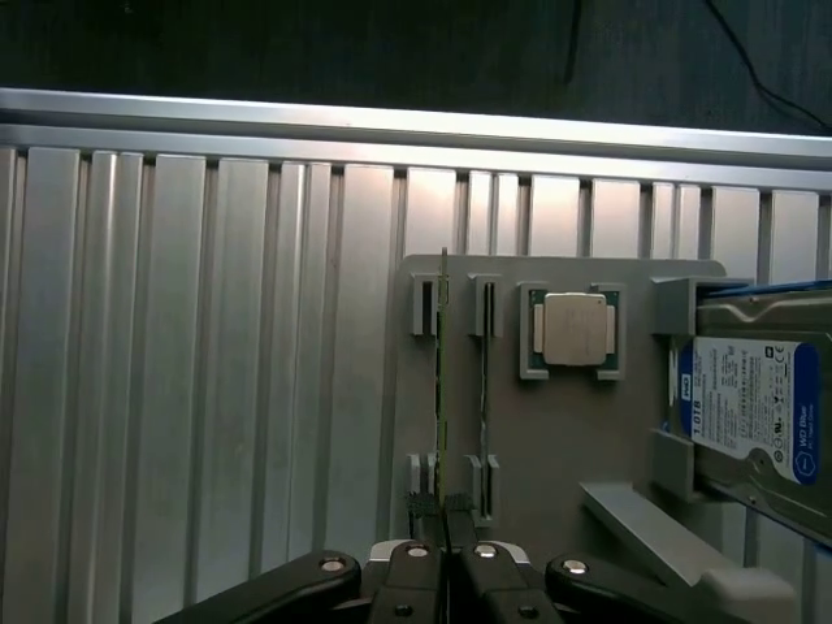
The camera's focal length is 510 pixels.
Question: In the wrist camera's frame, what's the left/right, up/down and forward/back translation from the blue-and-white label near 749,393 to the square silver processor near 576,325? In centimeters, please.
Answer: 6.3 cm to the left, then 3.1 cm up, then 6.3 cm forward

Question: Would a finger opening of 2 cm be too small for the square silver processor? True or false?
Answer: True

